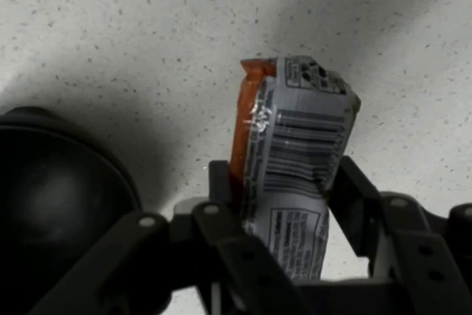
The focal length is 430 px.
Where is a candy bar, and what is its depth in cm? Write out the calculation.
Pixel: (295, 164)
Endpoints: (230, 159), (337, 172)
Size in pixels = √((337 − 230)² + (172 − 159)²) = 108 px
True size ≈ 3.7 cm
Distance from the camera = focal length × true size / size in pixels = 430 × 3.7 / 108 = 14.7 cm
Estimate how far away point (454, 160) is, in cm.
33.7
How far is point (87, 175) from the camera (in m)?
0.261
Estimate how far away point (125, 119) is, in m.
0.264
